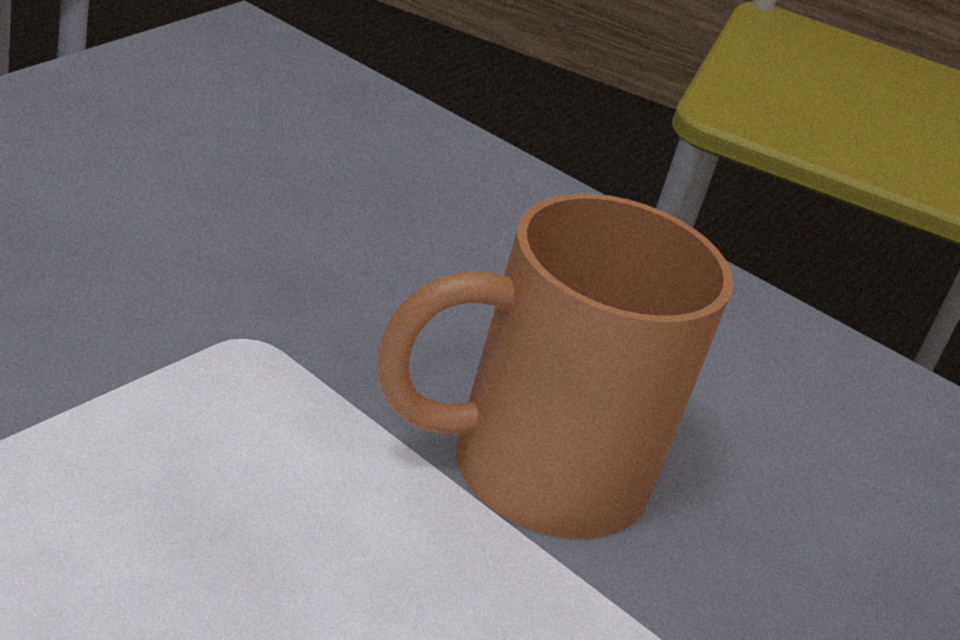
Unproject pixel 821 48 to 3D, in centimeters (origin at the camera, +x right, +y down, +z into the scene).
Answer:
(41.8, -33.3, 177.3)

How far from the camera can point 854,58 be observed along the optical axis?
1771 mm

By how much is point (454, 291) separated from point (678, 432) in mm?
135

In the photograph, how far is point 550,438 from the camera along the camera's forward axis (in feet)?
1.49

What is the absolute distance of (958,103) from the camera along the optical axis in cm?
172.9

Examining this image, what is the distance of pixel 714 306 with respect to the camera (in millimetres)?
439

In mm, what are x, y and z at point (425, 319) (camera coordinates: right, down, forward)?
(-17, 0, 443)

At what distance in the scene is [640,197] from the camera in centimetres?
233.4

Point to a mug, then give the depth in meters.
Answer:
[572,361], 0.436 meters

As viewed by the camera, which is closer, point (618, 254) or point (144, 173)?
point (618, 254)

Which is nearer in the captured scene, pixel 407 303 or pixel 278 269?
pixel 407 303

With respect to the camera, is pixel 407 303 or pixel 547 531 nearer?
pixel 407 303

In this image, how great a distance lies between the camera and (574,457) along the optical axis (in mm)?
455

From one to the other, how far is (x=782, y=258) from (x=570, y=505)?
187.2cm

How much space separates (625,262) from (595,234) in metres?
0.01

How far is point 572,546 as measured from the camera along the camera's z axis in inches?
18.64

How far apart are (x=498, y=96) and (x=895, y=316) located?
30.52 inches

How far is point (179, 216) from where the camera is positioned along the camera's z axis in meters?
0.58
